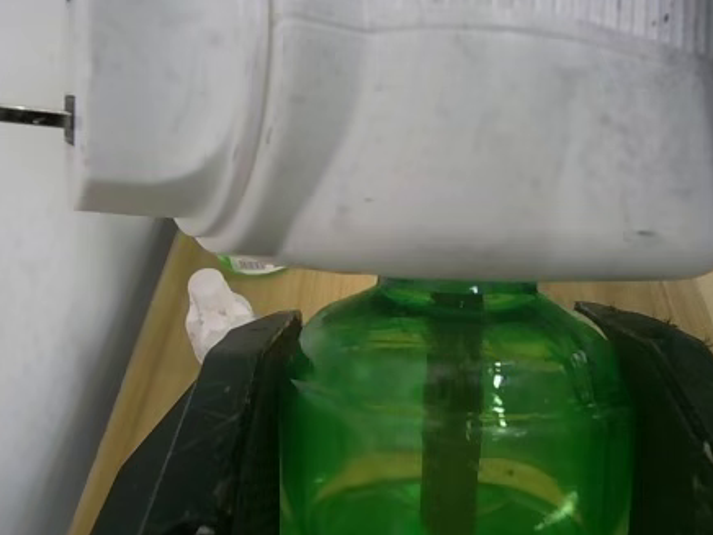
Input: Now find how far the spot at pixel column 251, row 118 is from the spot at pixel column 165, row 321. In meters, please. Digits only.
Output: 0.228
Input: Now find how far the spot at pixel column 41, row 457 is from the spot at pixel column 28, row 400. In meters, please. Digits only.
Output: 0.024
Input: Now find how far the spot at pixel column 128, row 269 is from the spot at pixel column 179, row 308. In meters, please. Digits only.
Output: 0.052
